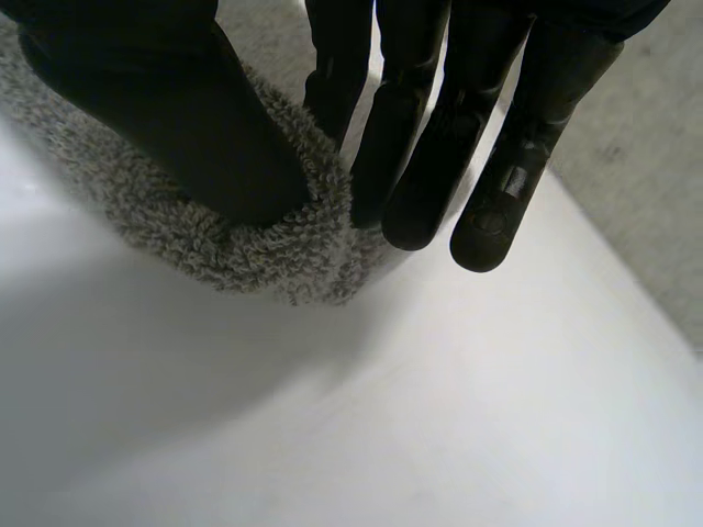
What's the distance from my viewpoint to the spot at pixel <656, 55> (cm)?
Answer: 51.7 cm.
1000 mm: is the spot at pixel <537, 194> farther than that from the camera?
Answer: No.
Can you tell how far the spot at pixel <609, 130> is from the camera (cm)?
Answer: 56.1 cm.
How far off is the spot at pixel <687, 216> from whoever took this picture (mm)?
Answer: 533 mm.
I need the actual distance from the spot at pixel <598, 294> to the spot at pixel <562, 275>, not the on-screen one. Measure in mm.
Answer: 60 mm.
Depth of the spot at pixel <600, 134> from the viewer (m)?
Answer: 0.568 m.
